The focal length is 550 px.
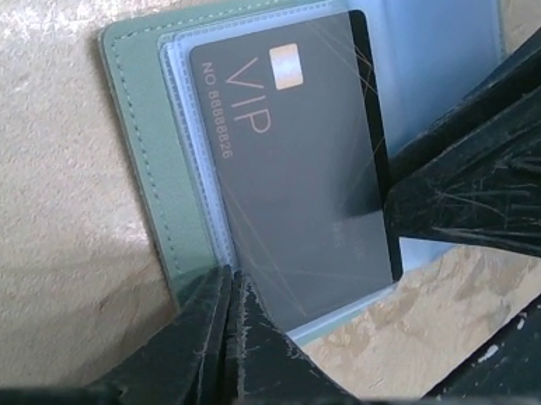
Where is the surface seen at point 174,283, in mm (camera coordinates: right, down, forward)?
(-25, 21, 144)

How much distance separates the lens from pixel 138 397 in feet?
0.232

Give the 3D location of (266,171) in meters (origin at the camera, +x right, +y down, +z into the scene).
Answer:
(-0.001, -0.008, 0.148)

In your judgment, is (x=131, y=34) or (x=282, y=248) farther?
(x=282, y=248)

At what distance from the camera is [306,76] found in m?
0.150

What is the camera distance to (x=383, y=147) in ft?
0.544

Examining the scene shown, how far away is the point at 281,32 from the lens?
0.145m

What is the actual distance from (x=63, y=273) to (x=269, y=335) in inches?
2.26

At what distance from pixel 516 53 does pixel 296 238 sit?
83mm

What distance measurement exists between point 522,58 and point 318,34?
0.057 metres

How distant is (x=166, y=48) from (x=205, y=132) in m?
0.023

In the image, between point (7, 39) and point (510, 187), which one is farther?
point (510, 187)

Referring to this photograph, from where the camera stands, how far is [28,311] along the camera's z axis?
12.4 cm

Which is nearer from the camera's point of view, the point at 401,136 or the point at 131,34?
the point at 131,34

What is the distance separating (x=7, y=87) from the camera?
4.57 inches

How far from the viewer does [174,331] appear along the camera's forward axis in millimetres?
100

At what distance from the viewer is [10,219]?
12.0 centimetres

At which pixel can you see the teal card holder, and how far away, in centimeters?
(133, 133), 13.2 centimeters
